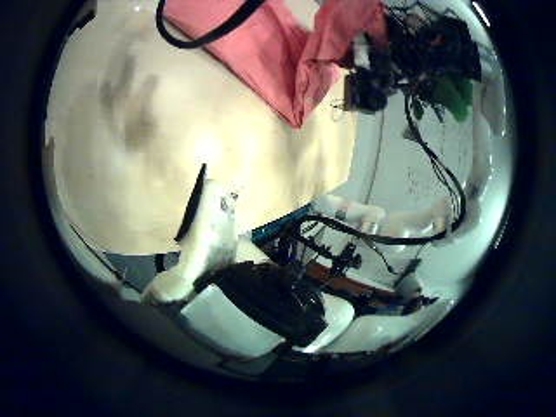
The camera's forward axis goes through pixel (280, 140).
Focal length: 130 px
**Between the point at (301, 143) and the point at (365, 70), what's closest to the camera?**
The point at (365, 70)

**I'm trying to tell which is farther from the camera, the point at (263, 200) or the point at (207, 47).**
The point at (263, 200)

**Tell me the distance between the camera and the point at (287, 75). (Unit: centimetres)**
26.8 cm

